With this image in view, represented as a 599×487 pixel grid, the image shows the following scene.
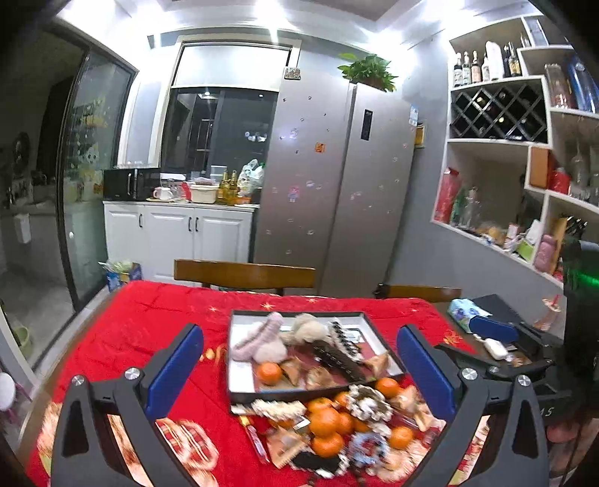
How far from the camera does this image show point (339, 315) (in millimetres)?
522

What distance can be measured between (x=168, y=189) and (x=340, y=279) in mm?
1489

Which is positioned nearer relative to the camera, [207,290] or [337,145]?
[207,290]

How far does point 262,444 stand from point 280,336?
0.216 metres

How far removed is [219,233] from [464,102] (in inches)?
74.07

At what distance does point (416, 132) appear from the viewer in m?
1.259

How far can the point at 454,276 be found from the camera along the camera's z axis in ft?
3.238

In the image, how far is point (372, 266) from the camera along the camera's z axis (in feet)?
4.876

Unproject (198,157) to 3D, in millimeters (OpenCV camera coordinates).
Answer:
(-938, -921, 1828)

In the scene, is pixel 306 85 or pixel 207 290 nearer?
pixel 207 290

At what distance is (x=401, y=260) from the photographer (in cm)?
144.2

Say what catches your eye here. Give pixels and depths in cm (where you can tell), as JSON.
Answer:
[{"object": "dark-rimmed tray", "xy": [318, 390], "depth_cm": 30.1}, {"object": "dark laptop", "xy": [498, 305]}]

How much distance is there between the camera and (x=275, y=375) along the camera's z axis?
1.080 ft

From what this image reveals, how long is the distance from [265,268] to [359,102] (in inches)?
43.03

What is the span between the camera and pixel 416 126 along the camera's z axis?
118.3cm

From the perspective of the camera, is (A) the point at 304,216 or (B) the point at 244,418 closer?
(B) the point at 244,418

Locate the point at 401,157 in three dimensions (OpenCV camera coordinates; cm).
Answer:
(63.7, -62.8, 124.8)

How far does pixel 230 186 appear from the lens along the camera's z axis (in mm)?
1628
